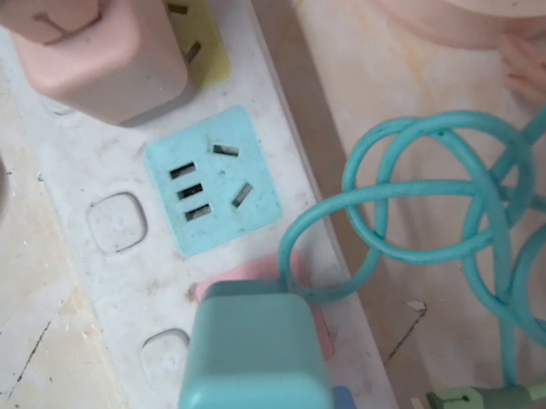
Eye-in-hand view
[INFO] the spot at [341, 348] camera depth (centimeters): 13.3
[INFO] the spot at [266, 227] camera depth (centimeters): 13.0
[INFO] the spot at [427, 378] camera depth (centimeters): 16.2
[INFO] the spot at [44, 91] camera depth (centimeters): 8.6
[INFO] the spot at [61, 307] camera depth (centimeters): 16.4
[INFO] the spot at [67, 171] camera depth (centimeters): 13.0
